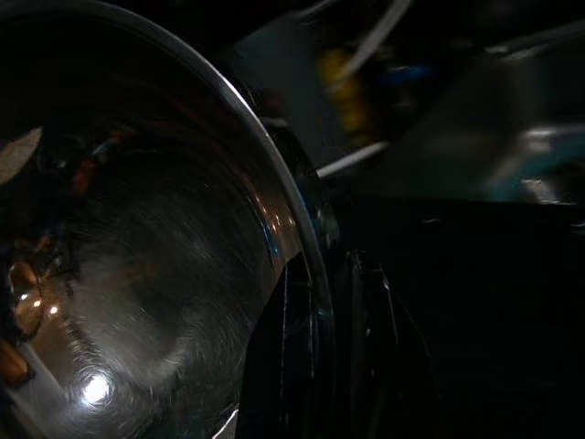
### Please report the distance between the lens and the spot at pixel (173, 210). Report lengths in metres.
around 0.133 metres

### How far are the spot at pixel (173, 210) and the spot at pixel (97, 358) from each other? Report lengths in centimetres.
around 7.3 centimetres

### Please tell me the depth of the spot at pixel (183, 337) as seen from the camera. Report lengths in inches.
around 5.4 inches

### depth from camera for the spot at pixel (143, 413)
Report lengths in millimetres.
around 143 millimetres

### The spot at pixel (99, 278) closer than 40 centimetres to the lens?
yes

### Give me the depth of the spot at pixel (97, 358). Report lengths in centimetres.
around 15.2 centimetres

